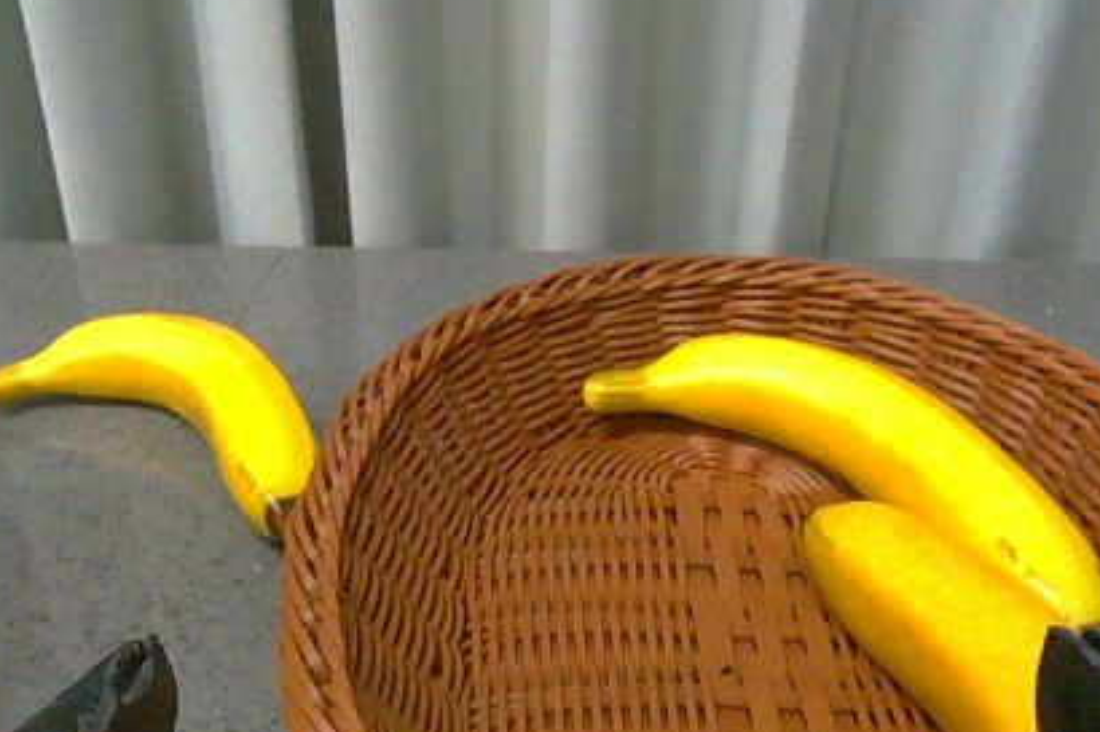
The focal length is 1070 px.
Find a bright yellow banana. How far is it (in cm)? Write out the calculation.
Pixel: (841, 408)
Opposite edges: (663, 355), (1090, 545)
Apparent size = √((1090 − 663)² + (545 − 355)²) = 467 px
Real size ≈ 15.7 cm
Depth = focal length × real size / apparent size = 1070 × 15.7 / 467 = 36.0 cm
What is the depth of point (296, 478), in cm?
36.3
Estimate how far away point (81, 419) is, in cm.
45.5
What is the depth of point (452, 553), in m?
0.346
